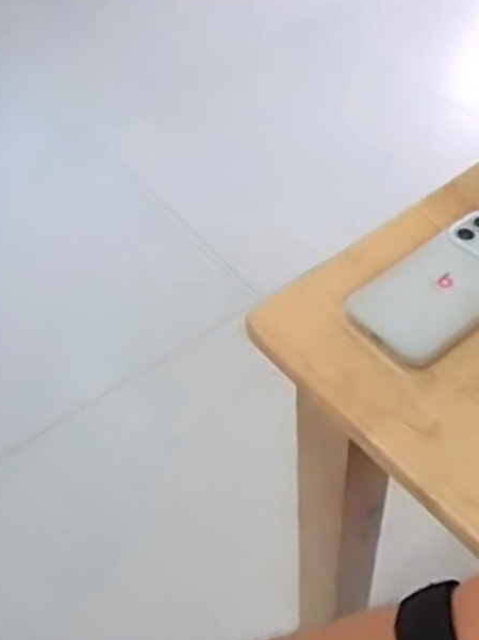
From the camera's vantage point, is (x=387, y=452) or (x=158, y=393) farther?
(x=158, y=393)

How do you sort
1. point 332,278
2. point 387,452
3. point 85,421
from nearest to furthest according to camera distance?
point 387,452 → point 332,278 → point 85,421

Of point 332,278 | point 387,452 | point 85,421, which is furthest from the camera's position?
point 85,421

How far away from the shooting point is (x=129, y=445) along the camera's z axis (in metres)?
1.446

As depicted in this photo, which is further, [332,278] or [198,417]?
[198,417]

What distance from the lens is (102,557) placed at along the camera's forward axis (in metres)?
1.451

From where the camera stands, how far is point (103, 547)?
1.452 m

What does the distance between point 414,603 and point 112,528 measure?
1.207 meters

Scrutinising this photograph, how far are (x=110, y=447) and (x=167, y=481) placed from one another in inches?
5.30

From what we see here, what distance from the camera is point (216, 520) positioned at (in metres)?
1.506

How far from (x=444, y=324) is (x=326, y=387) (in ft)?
0.334

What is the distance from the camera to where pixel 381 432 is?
0.488 m

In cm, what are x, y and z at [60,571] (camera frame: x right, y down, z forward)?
(-33.2, 46.2, 142.7)

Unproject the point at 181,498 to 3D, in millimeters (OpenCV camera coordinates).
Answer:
(-113, 345, 1493)

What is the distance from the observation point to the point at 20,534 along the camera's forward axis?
1.403m

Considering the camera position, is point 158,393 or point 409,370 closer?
point 409,370

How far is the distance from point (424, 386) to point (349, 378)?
0.049 meters

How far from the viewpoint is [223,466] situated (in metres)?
1.504

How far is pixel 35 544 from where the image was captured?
4.629 feet

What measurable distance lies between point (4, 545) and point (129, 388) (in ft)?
1.174

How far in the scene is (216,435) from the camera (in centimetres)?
149.7

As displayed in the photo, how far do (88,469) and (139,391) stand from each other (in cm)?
17.1

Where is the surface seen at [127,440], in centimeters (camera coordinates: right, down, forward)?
(-21.2, 22.6, 144.1)
